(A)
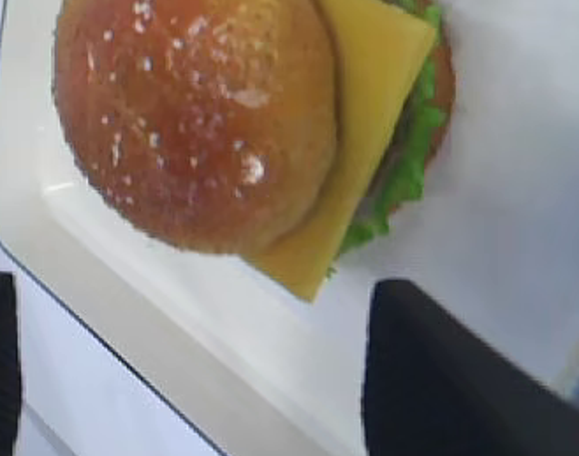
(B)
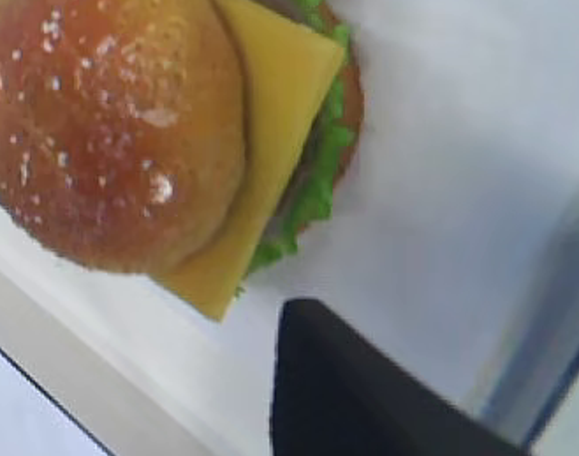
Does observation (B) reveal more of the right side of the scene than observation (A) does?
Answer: yes
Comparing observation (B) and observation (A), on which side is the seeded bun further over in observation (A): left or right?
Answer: right
